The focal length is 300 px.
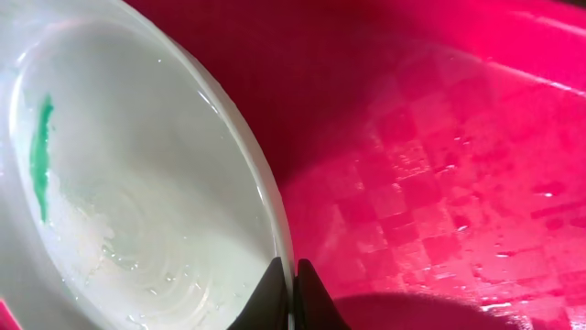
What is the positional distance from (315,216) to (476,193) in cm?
6.1

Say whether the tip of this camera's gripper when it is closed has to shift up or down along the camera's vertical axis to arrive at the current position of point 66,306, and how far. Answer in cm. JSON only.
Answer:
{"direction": "down", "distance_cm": 3.2}

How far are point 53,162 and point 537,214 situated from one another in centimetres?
19.3

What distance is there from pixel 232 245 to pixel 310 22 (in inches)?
3.38

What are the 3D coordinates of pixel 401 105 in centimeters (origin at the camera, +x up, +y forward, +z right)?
(2.1, 10.6, 4.0)

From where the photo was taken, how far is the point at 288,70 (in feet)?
0.379

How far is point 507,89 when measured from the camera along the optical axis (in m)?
0.095

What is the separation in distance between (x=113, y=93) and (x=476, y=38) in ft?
0.407

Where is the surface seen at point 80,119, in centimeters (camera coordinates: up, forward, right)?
(1.7, 11.5, -8.2)

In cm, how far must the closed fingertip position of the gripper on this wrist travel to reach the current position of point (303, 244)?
3.7

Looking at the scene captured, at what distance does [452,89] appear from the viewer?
0.100m

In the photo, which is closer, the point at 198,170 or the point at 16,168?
the point at 198,170

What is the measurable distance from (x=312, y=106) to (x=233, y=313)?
3.41 inches

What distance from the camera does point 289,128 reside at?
12.1cm

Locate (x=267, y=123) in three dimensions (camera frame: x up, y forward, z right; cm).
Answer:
(1.7, 12.3, -0.9)

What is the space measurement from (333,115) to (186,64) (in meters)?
0.055

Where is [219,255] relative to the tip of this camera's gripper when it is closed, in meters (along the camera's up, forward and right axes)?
(0.001, 0.014, -0.026)

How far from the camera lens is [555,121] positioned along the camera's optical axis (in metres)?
0.093

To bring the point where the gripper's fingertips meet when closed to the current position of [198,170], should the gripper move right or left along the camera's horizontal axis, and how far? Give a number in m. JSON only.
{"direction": "left", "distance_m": 0.031}

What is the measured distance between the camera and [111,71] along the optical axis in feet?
0.337

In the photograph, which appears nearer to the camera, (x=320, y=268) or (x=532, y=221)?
(x=532, y=221)

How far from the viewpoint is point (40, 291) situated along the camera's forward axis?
5.32 inches

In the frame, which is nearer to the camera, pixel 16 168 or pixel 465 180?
pixel 465 180

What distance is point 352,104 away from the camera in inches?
4.38

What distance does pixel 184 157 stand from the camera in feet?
0.337
